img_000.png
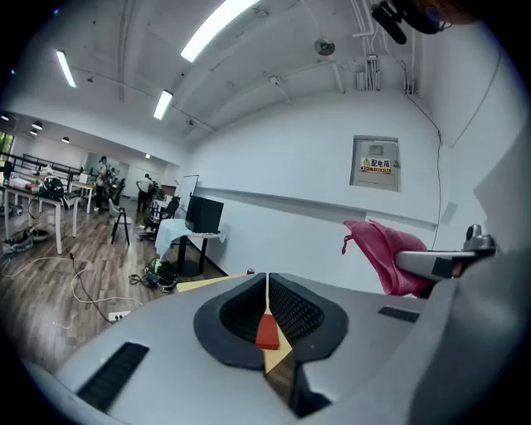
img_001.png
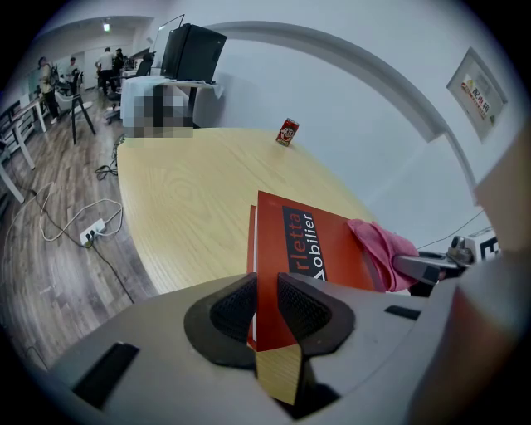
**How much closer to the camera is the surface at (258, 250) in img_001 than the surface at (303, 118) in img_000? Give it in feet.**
4.3 feet

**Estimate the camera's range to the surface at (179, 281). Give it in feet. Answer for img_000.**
around 4.7 feet

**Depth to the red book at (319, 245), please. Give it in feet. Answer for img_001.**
around 0.5 feet

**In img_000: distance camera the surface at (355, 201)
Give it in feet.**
around 3.2 feet

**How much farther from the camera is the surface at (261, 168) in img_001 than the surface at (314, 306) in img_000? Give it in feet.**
0.7 feet

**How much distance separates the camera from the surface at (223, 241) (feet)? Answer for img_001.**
around 0.5 feet

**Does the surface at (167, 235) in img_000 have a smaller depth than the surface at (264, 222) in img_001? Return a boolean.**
false

